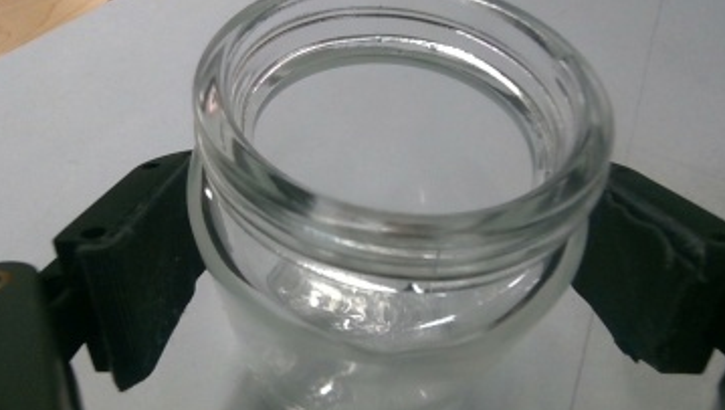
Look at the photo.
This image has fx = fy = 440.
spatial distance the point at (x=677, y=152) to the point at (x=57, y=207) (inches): 11.1
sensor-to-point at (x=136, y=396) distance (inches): 5.1
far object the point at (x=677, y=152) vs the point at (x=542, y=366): point at (x=677, y=152)
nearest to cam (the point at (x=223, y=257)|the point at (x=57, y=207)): point at (x=223, y=257)
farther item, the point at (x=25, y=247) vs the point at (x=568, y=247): point at (x=25, y=247)
